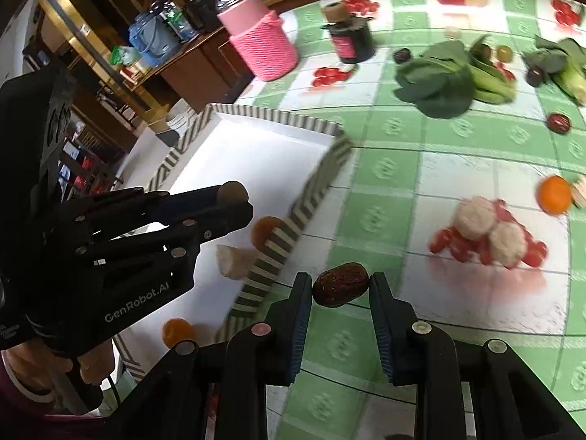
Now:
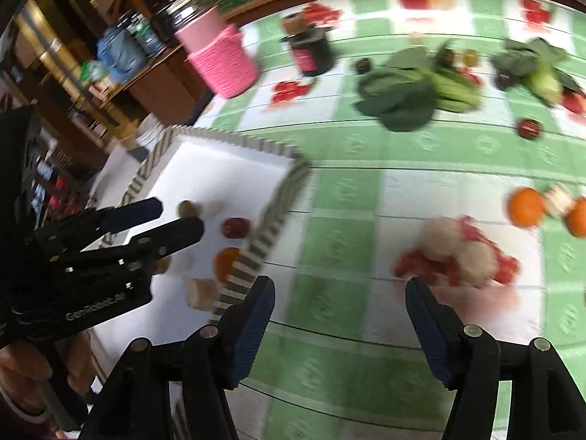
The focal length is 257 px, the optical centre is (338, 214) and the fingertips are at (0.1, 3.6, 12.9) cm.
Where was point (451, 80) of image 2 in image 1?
[486, 73]
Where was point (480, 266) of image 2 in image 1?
[511, 247]
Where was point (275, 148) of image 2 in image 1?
[318, 125]
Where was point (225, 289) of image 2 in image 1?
[261, 254]
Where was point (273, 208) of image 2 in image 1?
[314, 183]
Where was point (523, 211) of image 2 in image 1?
[552, 199]
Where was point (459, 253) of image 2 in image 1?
[492, 234]
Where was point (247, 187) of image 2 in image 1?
[288, 162]
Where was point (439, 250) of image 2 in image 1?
[474, 229]
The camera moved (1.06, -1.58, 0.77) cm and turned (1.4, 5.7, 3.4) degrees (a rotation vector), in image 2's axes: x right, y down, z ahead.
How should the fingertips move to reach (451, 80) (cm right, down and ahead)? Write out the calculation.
Match in image 1: (486, 73)
Lens distortion: too large to triangulate
Depth ≈ 21.5 cm
Right of the camera ≈ 11.4 cm
Down from the camera ≈ -13.4 cm
Offset = (right, down, depth) - fingertips = (11.4, -13.4, 21.5) - (0.1, 3.6, 12.9) = (11.3, -17.0, 8.6) cm
If I closed now, would that point be between the fingertips? no
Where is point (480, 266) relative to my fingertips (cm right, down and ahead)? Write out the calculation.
Match in image 1: (511, 247)
Lens distortion: too large to triangulate
Depth ≈ 14.7 cm
Right of the camera ≈ 9.2 cm
Down from the camera ≈ 3.4 cm
Offset = (right, down, depth) - fingertips = (9.2, 3.4, 14.7) - (0.1, 3.6, 12.9) = (9.1, -0.2, 1.8) cm
If I closed now, would that point be between the fingertips? no
